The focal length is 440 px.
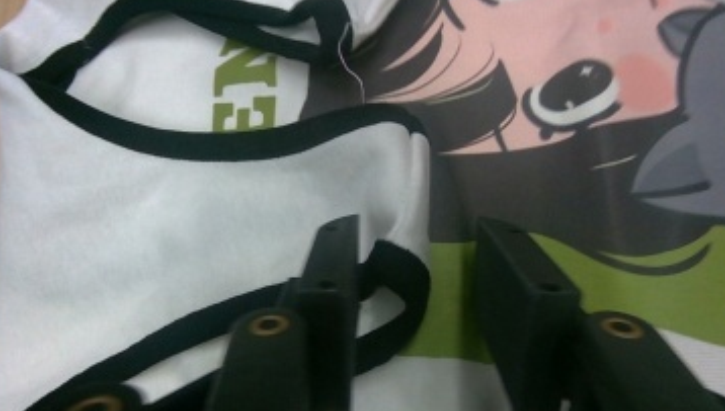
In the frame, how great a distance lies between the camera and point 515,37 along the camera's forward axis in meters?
0.124

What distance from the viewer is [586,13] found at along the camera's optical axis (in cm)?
12.0

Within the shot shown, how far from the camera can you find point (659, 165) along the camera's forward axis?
0.341ft

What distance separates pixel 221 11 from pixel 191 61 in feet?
0.068

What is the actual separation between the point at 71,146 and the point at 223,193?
0.058 m

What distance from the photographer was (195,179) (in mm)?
139

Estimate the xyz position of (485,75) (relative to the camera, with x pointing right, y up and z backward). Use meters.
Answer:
(0.035, 0.036, -0.124)

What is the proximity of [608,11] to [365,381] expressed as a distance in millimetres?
118

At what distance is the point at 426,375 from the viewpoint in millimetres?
106

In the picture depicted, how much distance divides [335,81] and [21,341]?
13.1cm

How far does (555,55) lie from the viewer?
0.119m

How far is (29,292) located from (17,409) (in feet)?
0.125

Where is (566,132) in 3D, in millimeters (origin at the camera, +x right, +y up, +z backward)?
(53, 19, -113)

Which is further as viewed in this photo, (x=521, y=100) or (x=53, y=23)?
(x=53, y=23)

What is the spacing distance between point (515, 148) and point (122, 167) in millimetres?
123

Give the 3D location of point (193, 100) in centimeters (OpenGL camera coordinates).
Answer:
(-5.9, 3.6, -15.5)

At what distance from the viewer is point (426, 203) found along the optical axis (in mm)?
89

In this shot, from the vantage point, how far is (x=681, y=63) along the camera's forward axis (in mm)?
109

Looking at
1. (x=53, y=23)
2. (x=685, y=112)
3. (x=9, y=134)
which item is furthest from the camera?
(x=53, y=23)

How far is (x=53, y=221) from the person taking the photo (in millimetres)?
146

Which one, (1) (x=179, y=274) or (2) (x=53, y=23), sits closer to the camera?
(1) (x=179, y=274)

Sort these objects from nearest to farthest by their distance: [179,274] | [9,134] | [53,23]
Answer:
[179,274] < [9,134] < [53,23]

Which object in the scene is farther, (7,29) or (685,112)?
(7,29)
